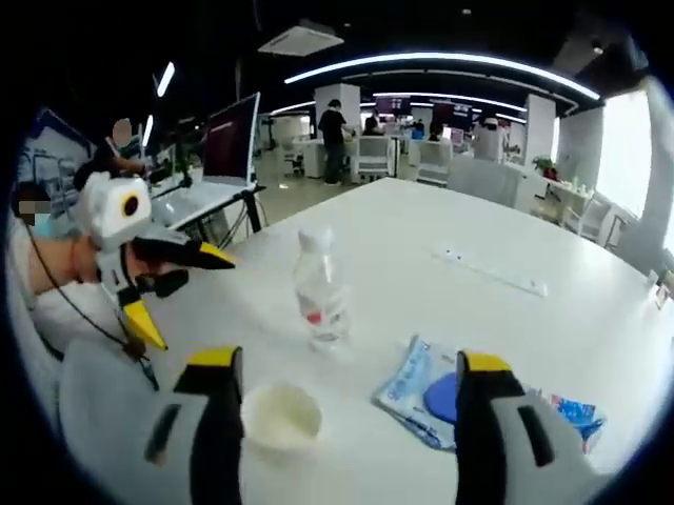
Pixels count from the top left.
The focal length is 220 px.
Between pixel [309, 175] and pixel [232, 126], the one more in the foreground is pixel [232, 126].
Seen from the camera, pixel [389, 115] lies at a depth of 3.01 metres.
The distance from the camera to pixel [243, 144] exceeds that to pixel [193, 335] by 0.16 metres.
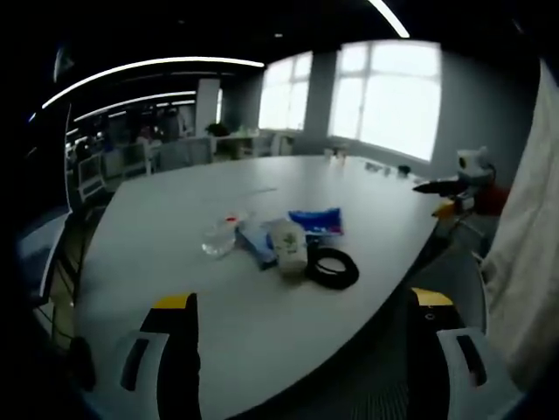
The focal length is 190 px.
Between pixel [439, 175] and pixel [360, 84], the one more in the foreground is pixel [439, 175].
Seen from the camera, pixel [245, 275] lies at a depth of 0.33 metres.
The distance from the camera to pixel [431, 213] exceeds that to pixel [410, 269] by 0.35 metres.
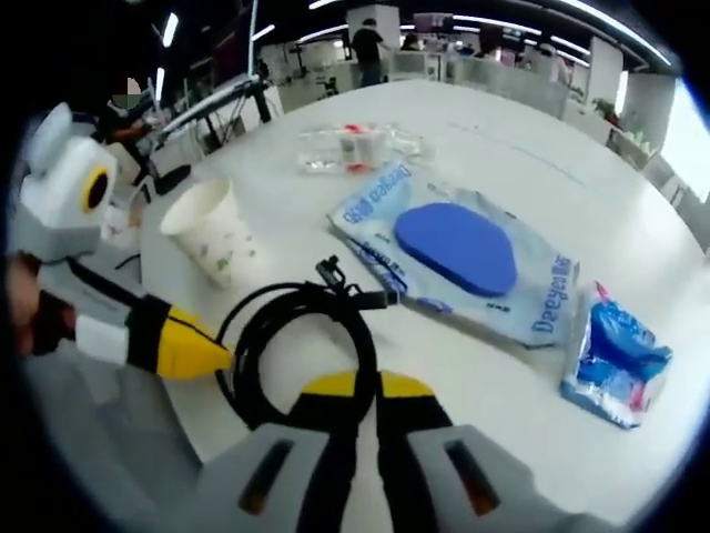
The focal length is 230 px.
Between pixel [260, 110] and pixel [509, 146], the one more in the foreground is pixel [509, 146].
Seen from the camera, pixel [381, 141] lies at a depth of 0.23 metres.
The distance from the camera to pixel [354, 181] exceeds that to pixel [196, 300] by 0.08 metres.
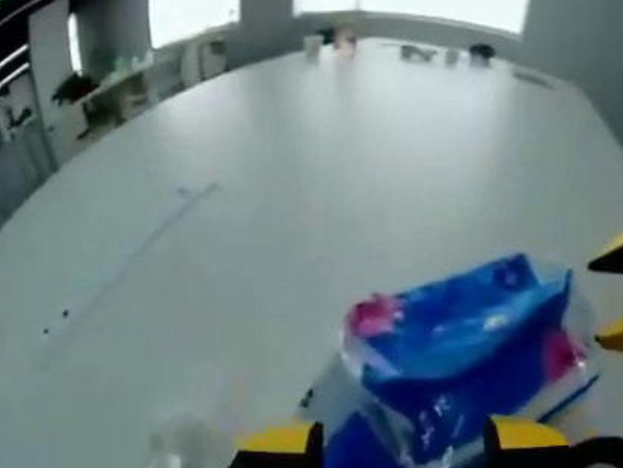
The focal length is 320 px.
Between pixel [448, 27] and pixel [216, 101], the one more in the foreground is pixel [216, 101].
Seen from the camera, pixel [346, 198] lies at a depth of 0.32 metres.
The distance from the camera to pixel [198, 270] exceeds that to pixel [163, 343] by 0.05 metres.
